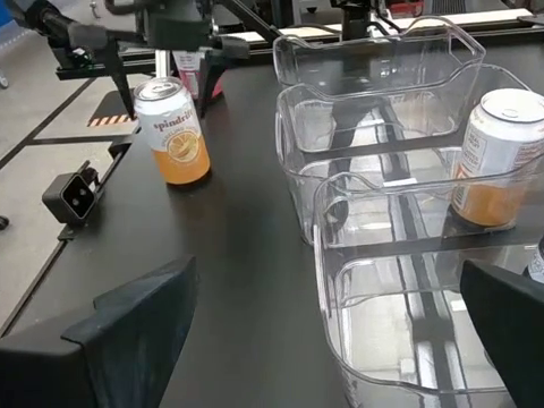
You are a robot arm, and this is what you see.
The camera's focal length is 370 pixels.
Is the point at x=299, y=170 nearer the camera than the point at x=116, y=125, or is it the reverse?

the point at x=299, y=170

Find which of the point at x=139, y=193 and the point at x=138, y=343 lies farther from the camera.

the point at x=139, y=193

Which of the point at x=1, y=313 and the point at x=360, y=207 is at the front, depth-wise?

the point at x=360, y=207

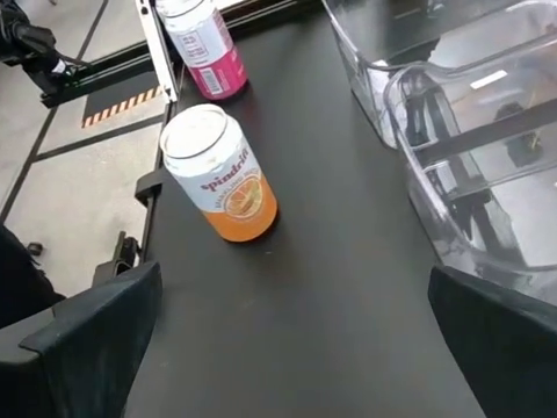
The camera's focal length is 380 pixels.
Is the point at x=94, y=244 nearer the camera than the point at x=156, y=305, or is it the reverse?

the point at x=156, y=305

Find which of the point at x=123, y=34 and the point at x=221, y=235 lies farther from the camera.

the point at x=123, y=34

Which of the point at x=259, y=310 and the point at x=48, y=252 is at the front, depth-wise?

the point at x=259, y=310

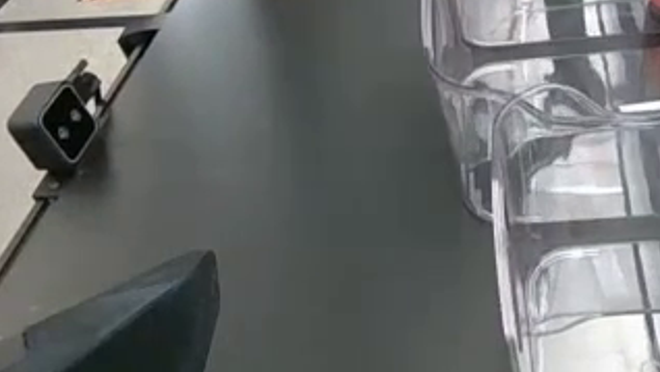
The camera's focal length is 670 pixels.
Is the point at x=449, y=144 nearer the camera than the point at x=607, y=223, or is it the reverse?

the point at x=607, y=223

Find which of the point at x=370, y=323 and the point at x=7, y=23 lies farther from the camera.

the point at x=7, y=23

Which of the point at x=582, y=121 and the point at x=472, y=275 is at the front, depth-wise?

the point at x=582, y=121

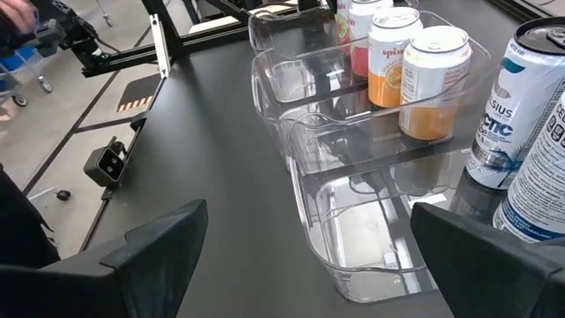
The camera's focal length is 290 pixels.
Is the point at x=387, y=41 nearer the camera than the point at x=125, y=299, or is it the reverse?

the point at x=125, y=299

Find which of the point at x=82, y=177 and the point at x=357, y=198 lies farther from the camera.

the point at x=82, y=177

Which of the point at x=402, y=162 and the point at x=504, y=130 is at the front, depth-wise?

the point at x=504, y=130

